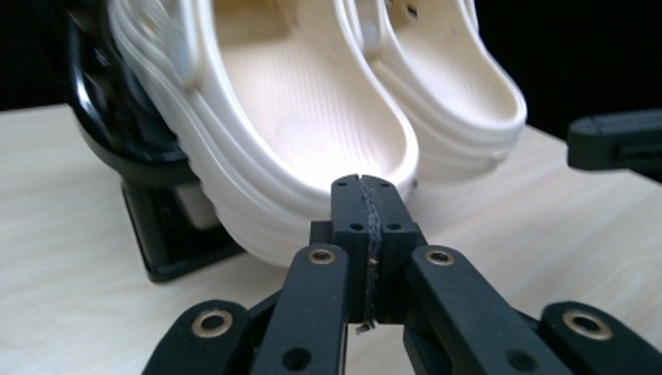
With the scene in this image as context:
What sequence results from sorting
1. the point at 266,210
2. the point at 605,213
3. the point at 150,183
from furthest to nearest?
the point at 605,213, the point at 150,183, the point at 266,210

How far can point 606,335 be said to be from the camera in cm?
5.3

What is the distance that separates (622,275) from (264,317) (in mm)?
346

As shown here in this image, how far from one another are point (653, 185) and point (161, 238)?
551 millimetres

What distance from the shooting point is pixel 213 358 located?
5.0 centimetres

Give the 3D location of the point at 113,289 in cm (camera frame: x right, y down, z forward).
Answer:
(-14.9, 7.1, 23.1)

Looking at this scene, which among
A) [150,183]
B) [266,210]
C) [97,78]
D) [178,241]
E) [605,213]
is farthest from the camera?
[605,213]

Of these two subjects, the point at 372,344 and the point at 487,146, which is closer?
the point at 487,146

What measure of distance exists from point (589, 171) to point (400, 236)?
144mm

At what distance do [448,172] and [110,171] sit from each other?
0.326 metres

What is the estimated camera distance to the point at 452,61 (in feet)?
0.751

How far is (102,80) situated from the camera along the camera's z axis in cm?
16.0

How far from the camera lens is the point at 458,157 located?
192mm

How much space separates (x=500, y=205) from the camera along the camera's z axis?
0.354 meters

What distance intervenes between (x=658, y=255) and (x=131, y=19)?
0.447m

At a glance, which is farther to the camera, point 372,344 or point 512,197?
point 512,197

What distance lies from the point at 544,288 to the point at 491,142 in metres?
0.157

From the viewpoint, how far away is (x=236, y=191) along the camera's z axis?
0.139 m

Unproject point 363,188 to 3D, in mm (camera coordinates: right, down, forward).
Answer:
(10, 0, 100)

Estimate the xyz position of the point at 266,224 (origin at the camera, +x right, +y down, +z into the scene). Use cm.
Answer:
(-2.5, 1.5, 13.4)

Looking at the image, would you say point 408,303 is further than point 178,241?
No

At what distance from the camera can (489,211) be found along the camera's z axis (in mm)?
344

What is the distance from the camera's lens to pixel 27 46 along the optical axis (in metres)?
1.256
